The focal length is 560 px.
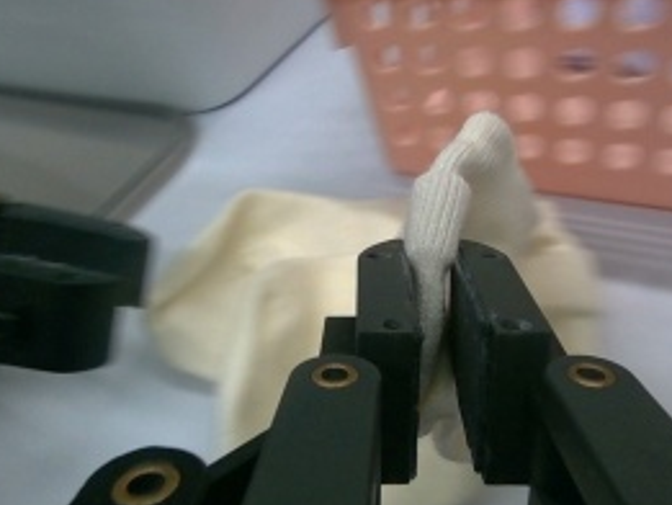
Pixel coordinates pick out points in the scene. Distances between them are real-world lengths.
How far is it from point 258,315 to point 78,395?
2.98 inches

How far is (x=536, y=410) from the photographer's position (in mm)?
71

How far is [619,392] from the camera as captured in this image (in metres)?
0.063

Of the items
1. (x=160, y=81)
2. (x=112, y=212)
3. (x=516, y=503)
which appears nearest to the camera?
(x=516, y=503)

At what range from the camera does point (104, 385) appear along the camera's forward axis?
19.0 cm

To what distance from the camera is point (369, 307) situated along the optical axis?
82mm

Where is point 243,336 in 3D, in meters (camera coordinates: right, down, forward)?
(-0.025, 0.023, 0.158)

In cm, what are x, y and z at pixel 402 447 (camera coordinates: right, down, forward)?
(0.9, 2.6, 7.5)

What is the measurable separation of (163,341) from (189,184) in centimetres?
9.7

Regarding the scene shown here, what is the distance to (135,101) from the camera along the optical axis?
0.313 metres

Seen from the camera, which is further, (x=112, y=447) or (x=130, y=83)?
(x=130, y=83)

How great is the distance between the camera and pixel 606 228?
6.94 inches

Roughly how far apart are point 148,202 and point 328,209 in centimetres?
10.0

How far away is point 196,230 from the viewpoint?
0.765 ft

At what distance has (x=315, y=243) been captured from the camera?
0.192 meters

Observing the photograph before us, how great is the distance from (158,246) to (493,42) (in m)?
0.151

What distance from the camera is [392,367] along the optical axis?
0.075 metres

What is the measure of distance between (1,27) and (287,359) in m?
0.282

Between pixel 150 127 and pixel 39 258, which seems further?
pixel 150 127

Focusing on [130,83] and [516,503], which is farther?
[130,83]

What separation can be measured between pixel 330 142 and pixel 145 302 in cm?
11.8

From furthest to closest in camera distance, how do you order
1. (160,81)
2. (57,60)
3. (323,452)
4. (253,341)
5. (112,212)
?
1. (57,60)
2. (160,81)
3. (112,212)
4. (253,341)
5. (323,452)

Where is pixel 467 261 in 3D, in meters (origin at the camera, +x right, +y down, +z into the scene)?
(0.022, 0.002, 0.093)
